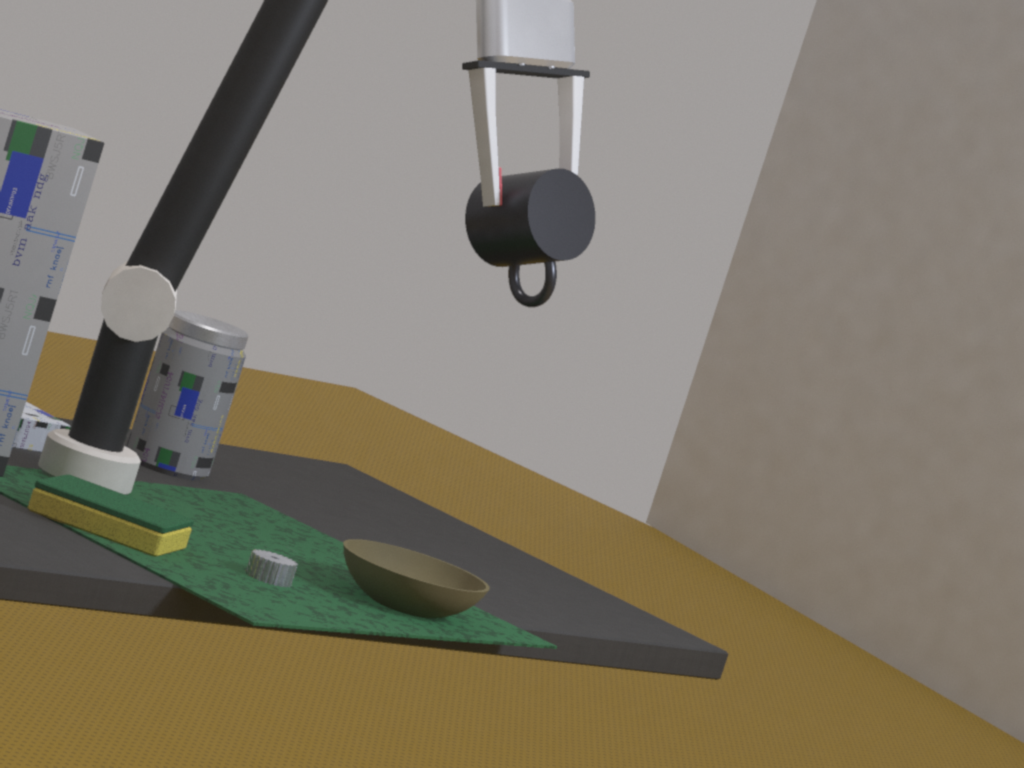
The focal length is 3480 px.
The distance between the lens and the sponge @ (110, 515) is 2.74 m.
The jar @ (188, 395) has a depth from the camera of 3.11 m.
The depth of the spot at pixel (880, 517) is 7.73 m.
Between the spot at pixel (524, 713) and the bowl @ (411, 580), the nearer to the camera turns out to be the bowl @ (411, 580).
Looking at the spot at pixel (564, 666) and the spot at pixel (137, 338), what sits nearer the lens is the spot at pixel (137, 338).
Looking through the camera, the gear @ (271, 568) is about 2.77 m away.
